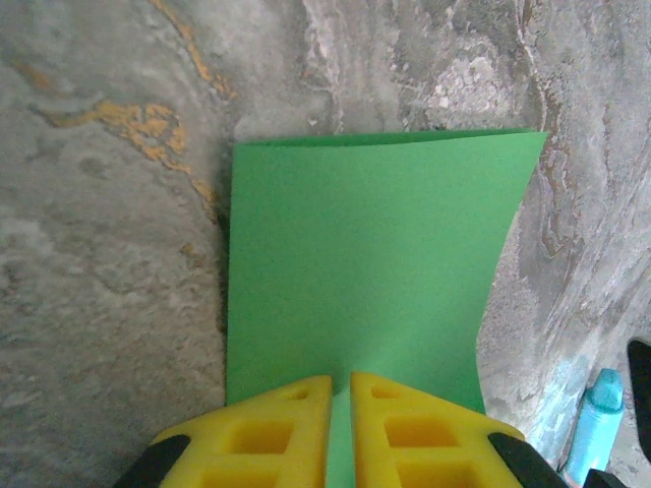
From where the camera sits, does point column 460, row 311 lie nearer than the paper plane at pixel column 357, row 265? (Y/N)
N
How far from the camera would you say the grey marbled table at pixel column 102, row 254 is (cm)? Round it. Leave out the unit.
5
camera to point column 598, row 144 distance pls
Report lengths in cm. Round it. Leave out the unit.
16
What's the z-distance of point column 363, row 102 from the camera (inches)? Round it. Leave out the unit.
3
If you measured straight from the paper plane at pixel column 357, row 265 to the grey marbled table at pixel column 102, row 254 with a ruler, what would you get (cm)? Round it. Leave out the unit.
5
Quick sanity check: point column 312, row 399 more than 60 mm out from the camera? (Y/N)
Y
